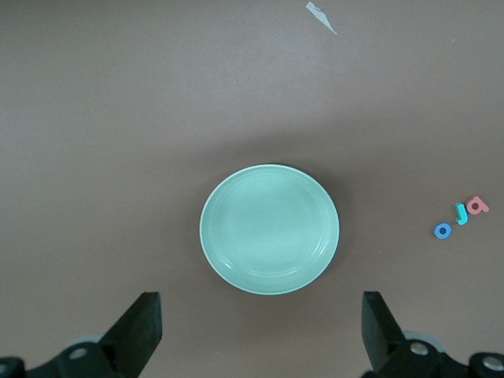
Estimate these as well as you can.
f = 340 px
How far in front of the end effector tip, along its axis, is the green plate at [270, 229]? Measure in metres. 0.341
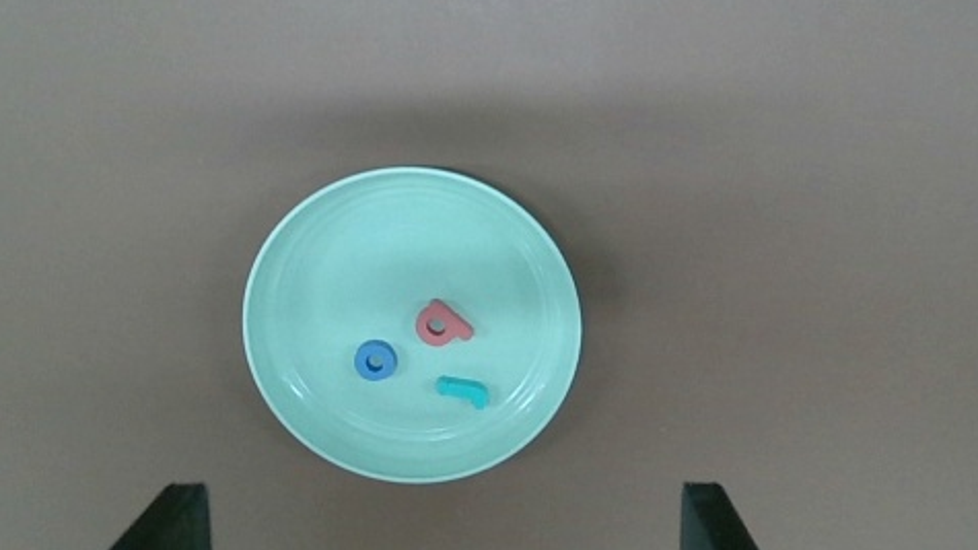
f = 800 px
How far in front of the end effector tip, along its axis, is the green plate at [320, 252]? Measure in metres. 0.316
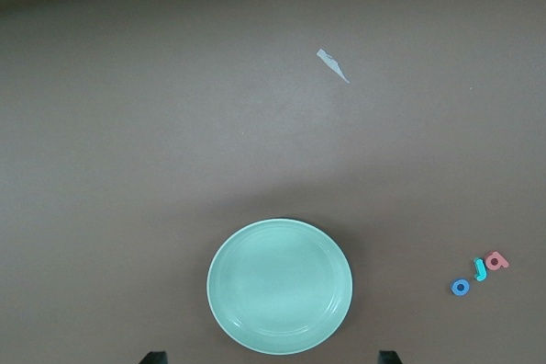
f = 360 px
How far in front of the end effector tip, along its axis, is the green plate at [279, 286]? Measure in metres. 0.341
